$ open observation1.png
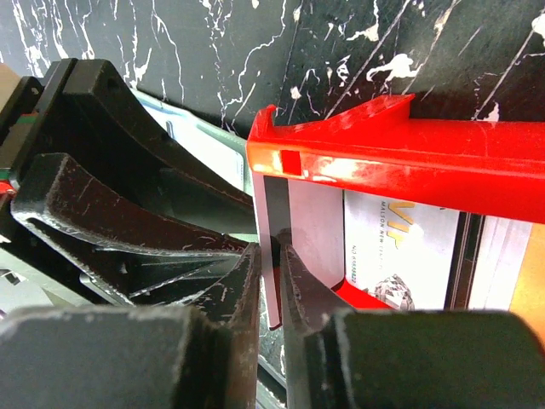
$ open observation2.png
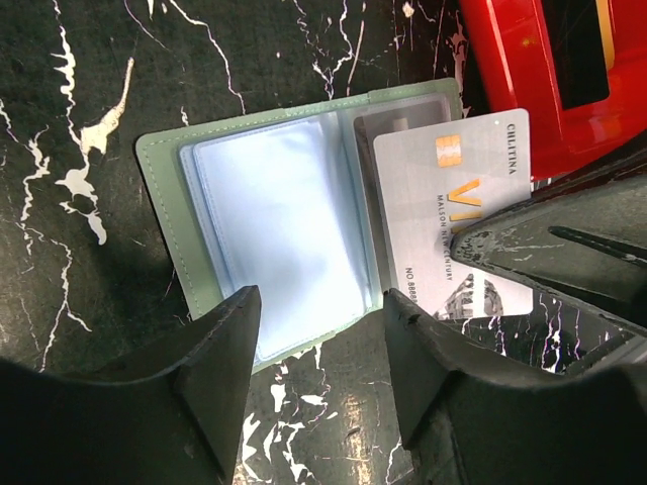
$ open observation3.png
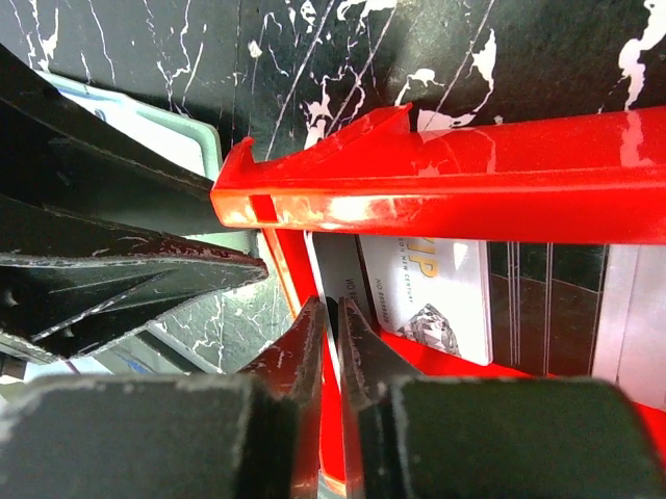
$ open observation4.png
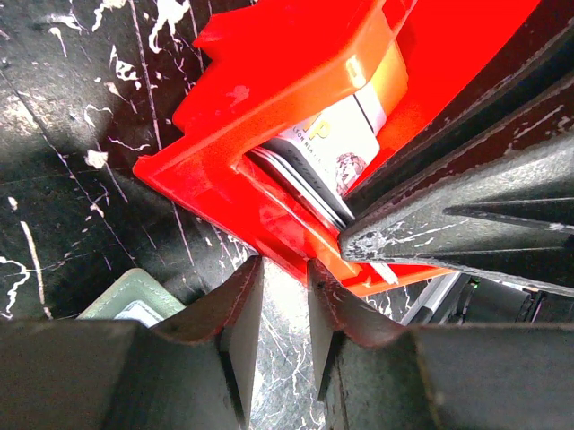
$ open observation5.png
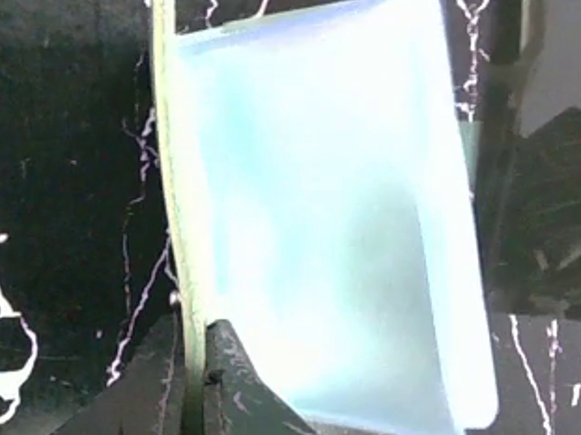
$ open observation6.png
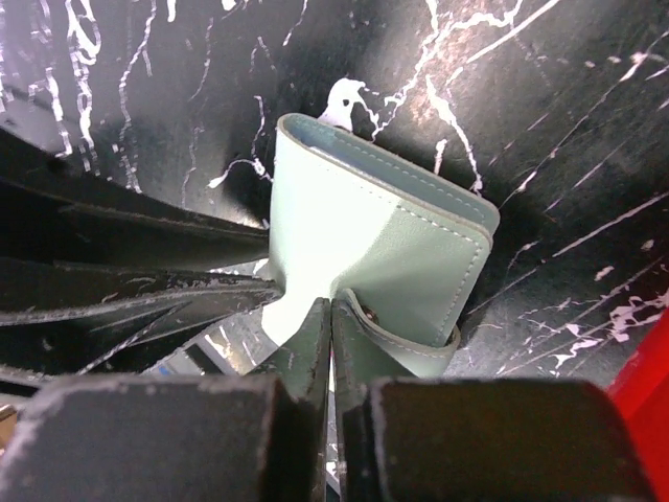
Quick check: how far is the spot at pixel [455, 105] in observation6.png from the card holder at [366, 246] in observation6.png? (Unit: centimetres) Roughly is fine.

Looks like 5 cm.

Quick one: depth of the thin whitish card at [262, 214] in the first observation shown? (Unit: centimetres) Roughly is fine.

Somewhere near 13 cm.

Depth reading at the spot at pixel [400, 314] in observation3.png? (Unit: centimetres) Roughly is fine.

It's 18 cm away.

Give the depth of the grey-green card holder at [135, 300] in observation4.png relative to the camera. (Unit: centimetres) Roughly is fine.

About 12 cm from the camera.

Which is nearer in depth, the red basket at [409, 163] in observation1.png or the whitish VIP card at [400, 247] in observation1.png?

I'd say the red basket.

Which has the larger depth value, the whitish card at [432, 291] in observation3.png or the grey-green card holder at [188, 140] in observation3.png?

Probably the grey-green card holder.

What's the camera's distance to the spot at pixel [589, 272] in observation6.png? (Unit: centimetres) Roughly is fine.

It's 10 cm away.

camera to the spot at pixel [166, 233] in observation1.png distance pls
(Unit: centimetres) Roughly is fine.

Roughly 13 cm from the viewpoint.

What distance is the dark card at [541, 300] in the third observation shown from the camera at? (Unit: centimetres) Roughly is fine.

It's about 15 cm away.

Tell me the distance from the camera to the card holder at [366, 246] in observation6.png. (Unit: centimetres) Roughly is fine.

That's 12 cm.

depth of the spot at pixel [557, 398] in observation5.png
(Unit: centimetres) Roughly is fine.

The spot at pixel [557, 398] in observation5.png sits about 28 cm away.

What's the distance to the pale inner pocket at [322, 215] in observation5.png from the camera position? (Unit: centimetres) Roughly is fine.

Around 16 cm.

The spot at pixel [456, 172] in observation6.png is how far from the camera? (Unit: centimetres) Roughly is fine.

I'd estimate 12 cm.

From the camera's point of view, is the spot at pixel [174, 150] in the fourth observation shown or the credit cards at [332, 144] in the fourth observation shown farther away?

The credit cards at [332, 144] in the fourth observation shown is the farther one.

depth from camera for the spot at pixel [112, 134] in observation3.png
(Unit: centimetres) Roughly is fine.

It's roughly 14 cm from the lens.

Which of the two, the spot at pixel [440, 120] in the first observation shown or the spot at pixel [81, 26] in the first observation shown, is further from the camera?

My answer is the spot at pixel [81, 26] in the first observation shown.

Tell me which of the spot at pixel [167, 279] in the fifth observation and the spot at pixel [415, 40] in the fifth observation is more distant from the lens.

Probably the spot at pixel [167, 279] in the fifth observation.

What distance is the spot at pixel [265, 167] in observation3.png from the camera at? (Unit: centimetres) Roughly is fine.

Depth: 12 cm.

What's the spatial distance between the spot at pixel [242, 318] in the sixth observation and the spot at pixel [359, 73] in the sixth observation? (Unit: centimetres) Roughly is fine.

15 cm or so.

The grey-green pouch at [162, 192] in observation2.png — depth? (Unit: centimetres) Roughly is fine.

Approximately 14 cm.

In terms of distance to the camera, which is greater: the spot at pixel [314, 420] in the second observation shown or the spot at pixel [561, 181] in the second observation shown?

The spot at pixel [314, 420] in the second observation shown is further away.

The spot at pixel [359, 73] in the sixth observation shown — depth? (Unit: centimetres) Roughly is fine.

Maybe 12 cm.

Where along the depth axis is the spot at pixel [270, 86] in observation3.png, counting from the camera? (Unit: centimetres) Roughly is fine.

Estimated at 17 cm.

